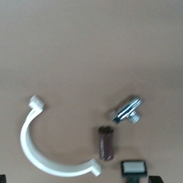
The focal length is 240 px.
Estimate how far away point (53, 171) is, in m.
0.470
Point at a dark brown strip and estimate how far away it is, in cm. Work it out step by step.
Position in the image: (106, 143)
Edges: (105, 126), (105, 161)
Span in the image = 161 − 126 = 35 px
Actual span ≈ 6.5 cm
Distance = focal length × actual span / span in the image = 240 × 6.5 / 35 = 44.6 cm
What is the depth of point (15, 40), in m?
0.388
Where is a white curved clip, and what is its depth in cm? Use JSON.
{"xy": [36, 159], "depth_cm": 46.7}
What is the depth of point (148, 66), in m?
0.399
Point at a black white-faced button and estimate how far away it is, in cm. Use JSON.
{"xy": [134, 169], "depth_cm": 45.7}
